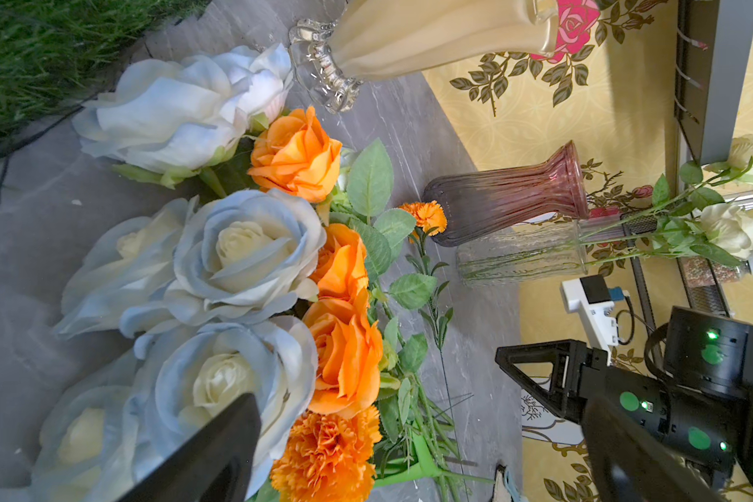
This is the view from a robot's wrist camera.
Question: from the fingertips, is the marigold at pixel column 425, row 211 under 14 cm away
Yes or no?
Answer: No.

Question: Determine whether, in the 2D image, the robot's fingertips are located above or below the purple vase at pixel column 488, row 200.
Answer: In the 2D image, the robot's fingertips are below the purple vase at pixel column 488, row 200.

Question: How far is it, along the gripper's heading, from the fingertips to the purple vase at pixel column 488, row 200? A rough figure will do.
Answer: 36 cm ahead.

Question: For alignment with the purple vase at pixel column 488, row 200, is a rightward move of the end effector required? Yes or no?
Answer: Yes.

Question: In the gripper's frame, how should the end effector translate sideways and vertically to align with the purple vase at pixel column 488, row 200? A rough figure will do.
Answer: You'd move 10 cm right and 9 cm down.

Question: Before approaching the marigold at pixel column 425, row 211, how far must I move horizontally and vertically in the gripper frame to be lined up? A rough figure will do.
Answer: Go 1 cm right and 9 cm down.

